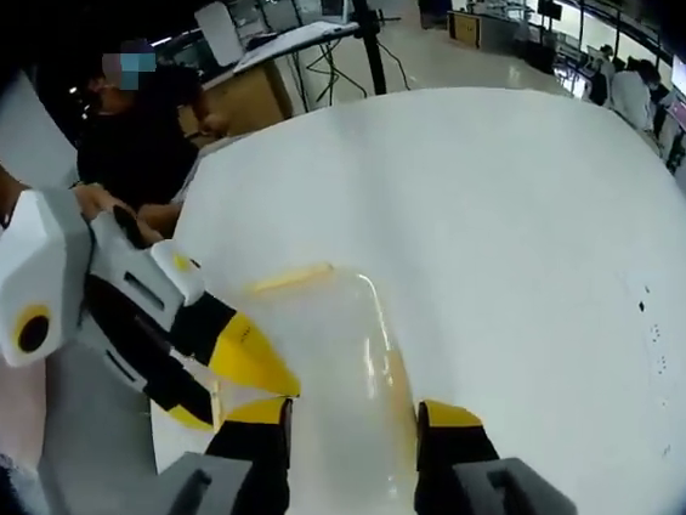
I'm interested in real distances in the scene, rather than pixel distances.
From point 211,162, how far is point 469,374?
512mm

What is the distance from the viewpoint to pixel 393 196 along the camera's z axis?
26.9cm

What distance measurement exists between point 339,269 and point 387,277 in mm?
46

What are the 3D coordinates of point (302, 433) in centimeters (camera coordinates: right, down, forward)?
(-3.3, 13.7, 16.4)

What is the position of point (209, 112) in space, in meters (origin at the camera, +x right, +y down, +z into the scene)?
(-0.542, -0.603, 0.815)

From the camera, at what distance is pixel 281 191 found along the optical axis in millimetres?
314

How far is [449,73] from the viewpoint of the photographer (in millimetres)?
1984

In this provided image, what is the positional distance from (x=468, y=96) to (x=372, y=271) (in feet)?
1.384

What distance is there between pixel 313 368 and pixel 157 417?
20.4 cm

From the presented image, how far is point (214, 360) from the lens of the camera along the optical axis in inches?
3.65

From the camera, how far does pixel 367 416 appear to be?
16.4 centimetres

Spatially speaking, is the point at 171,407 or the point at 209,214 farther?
the point at 209,214

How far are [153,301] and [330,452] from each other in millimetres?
162

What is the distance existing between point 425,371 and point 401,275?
0.279 ft

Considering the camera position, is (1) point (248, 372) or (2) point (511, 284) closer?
(1) point (248, 372)

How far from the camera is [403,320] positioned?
0.198 m

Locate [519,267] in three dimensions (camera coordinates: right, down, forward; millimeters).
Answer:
(164, 6, 197)

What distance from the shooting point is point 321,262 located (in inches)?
9.55

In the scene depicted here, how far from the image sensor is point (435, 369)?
0.172 metres

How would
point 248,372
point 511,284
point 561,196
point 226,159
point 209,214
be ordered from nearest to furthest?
point 248,372
point 511,284
point 561,196
point 209,214
point 226,159

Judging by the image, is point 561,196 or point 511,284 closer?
point 511,284

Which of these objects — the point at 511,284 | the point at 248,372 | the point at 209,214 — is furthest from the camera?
the point at 209,214

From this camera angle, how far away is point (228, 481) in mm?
42
